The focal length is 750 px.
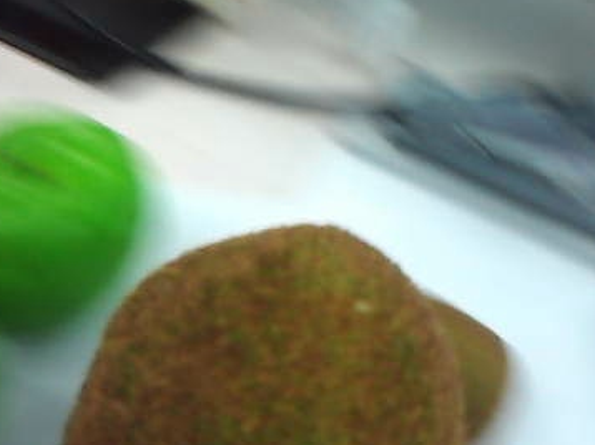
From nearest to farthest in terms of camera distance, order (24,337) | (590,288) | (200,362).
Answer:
(200,362), (24,337), (590,288)

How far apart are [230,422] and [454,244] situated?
0.29m

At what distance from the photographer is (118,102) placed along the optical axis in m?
0.39

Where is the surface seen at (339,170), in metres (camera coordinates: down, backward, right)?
(-0.027, -0.381, 0.021)

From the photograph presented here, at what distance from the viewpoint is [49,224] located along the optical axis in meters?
0.24

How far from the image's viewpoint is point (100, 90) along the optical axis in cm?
39.3

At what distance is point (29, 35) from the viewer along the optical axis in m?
0.41

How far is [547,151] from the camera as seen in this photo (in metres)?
0.36

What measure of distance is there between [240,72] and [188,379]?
1.180 ft

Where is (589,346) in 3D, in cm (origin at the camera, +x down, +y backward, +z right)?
(5.5, -32.8, 12.9)

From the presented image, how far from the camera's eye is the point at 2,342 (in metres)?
0.28

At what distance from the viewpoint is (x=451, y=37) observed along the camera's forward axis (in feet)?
1.47

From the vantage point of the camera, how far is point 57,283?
248mm

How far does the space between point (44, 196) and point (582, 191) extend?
0.26m

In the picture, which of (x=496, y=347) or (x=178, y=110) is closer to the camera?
(x=496, y=347)

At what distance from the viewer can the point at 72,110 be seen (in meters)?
0.38

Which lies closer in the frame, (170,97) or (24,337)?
(24,337)

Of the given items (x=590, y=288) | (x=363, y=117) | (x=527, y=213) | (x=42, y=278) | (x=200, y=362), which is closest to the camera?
(x=200, y=362)

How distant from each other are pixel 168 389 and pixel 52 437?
201 mm

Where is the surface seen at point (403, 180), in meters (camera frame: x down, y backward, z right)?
(-0.022, -0.384, 0.054)

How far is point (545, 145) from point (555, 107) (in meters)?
0.02

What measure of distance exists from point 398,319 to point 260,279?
0.02 meters

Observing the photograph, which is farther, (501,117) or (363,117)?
(363,117)
